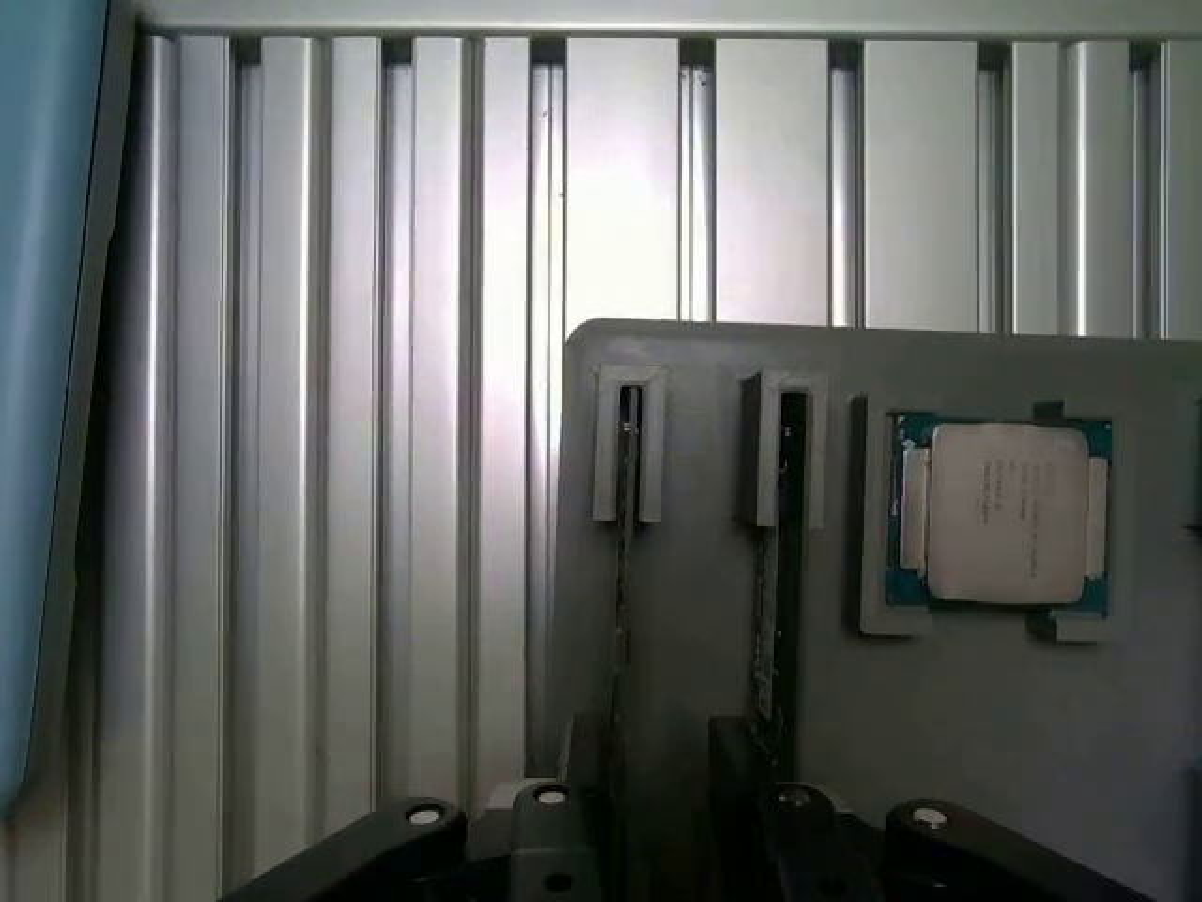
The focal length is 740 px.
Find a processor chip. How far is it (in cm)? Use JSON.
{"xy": [996, 513], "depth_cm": 17.2}
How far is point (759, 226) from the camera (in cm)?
19.6
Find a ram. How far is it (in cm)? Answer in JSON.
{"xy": [770, 622], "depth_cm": 17.4}
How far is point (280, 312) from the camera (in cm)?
19.7
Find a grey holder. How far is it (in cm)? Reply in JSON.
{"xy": [977, 754], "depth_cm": 18.5}
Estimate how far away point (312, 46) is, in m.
0.197
